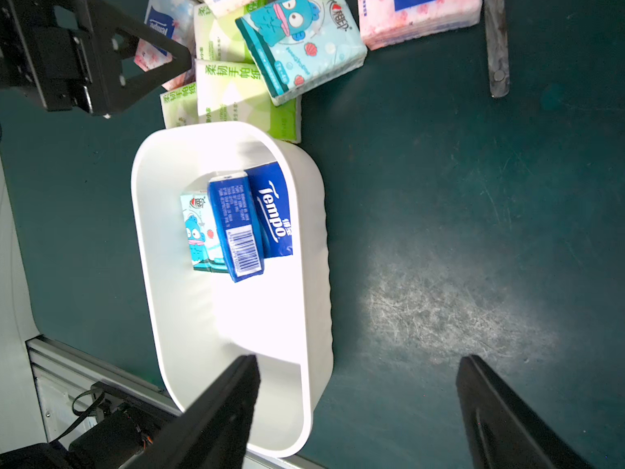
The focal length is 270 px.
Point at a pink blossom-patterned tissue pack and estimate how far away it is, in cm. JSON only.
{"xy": [407, 9], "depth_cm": 16.8}
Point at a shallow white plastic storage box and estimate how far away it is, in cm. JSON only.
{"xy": [217, 320], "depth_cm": 30.4}
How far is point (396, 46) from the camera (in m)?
0.206
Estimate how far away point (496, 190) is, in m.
0.194
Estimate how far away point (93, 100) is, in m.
0.185
